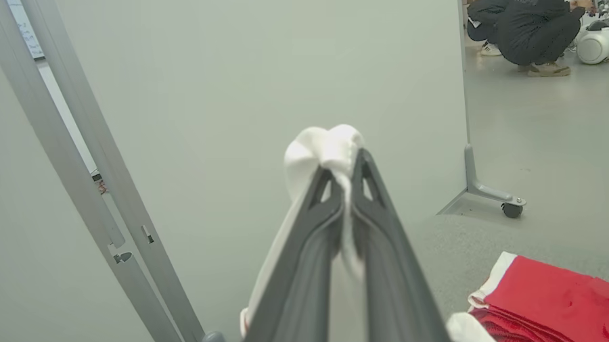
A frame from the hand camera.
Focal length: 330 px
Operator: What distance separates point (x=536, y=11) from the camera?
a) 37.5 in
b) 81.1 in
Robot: b
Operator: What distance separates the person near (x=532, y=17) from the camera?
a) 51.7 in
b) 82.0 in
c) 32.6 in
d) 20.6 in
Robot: b
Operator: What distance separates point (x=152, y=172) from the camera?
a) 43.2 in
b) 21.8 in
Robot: b
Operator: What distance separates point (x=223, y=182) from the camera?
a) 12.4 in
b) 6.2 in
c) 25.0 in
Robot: c
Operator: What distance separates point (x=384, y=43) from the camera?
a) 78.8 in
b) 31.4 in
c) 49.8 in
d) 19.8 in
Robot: b
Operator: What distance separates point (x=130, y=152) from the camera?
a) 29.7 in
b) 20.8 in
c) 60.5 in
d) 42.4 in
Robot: b
